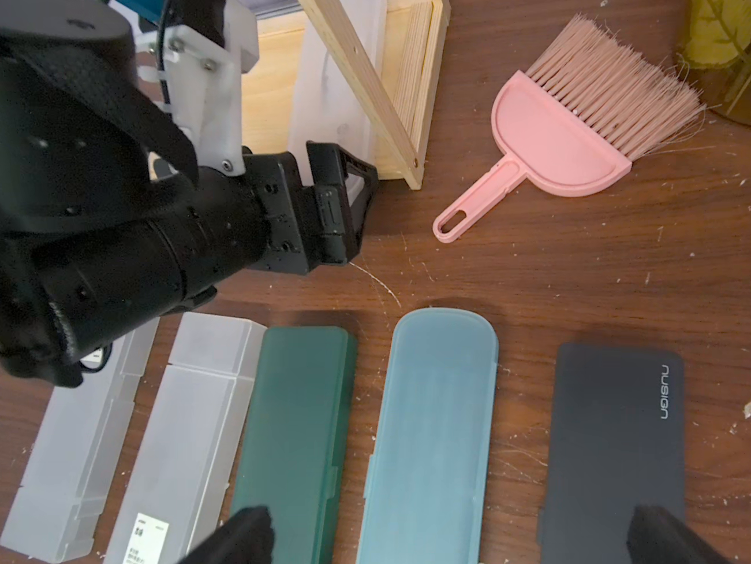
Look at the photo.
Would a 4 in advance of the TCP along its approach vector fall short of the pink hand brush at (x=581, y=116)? Yes.
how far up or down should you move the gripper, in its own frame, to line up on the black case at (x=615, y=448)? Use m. 0.072 m down.
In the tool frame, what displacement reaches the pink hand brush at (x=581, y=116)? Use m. 0.112 m to the right, 0.078 m up, 0.267 m forward.
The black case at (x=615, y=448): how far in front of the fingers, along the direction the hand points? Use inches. Approx. 3.9 in.
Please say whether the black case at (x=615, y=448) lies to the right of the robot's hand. Yes.
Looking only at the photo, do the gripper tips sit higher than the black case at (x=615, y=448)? No.
